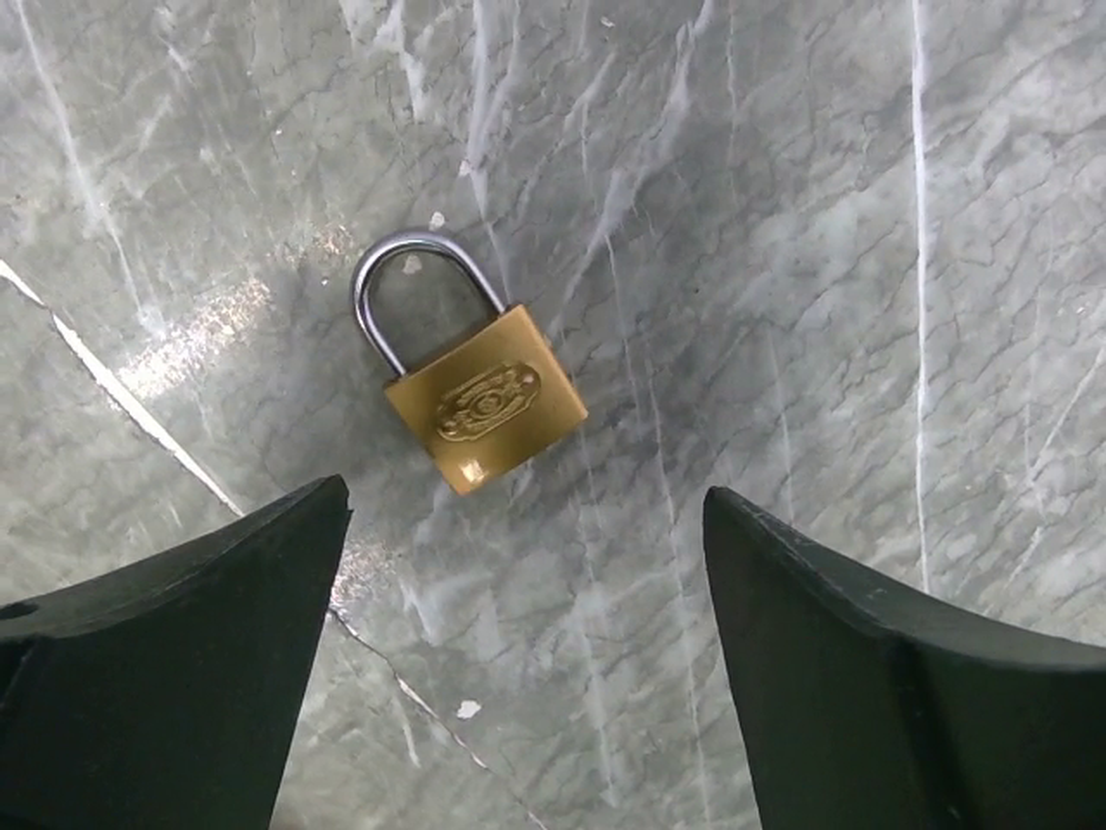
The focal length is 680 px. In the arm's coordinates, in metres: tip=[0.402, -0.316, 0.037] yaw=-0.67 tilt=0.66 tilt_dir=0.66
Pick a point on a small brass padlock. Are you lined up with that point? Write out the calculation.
Small brass padlock: pixel (481, 402)
Where the gripper would land if it went straight down: (512, 469)
Error right in the picture ≈ -0.008 m
Error up in the picture ≈ 0.020 m
Picture right, in the arm's axes = (cos(yaw), sin(yaw)) = (cos(-0.67), sin(-0.67)) = (0.784, -0.621)
Picture up, in the arm's axes = (-sin(yaw), cos(yaw)) = (0.621, 0.784)
Move = error right × picture right + error up × picture up = -0.008 × (0.784, -0.621) + 0.020 × (0.621, 0.784) = (0.006, 0.021) m
New position = tip + move = (0.402, -0.316) + (0.006, 0.021) = (0.408, -0.295) m
Distance to move = √(0.006² + 0.021²) = 0.022 m
Lined up (within 0.02 m)? 0.022 ≥ 0.02, so no
